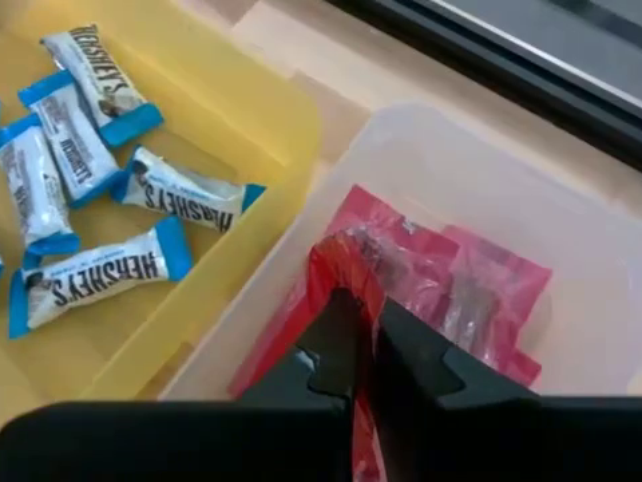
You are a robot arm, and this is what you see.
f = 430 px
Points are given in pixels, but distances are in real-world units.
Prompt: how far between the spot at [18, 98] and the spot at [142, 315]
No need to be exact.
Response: 16 centimetres.

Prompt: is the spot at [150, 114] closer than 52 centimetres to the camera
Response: Yes.

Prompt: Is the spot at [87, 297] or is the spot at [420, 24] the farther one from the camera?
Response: The spot at [420, 24].

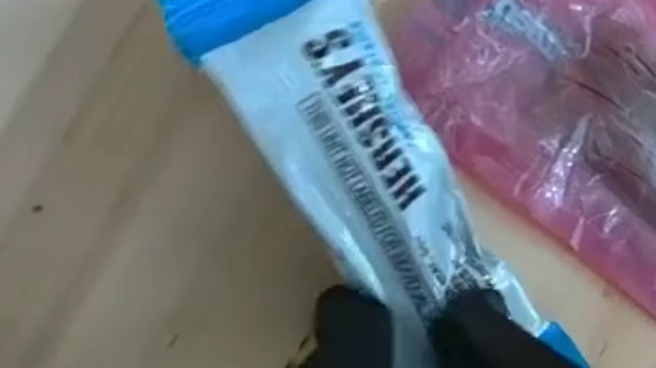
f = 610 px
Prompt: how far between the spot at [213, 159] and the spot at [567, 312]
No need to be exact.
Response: 7 centimetres.

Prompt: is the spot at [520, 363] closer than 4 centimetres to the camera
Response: No.

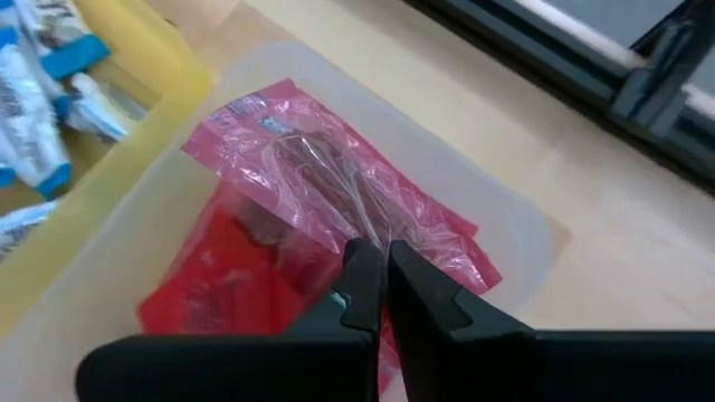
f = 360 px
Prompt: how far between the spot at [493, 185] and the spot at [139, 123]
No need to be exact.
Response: 19 centimetres.

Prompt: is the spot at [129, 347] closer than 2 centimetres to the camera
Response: No.

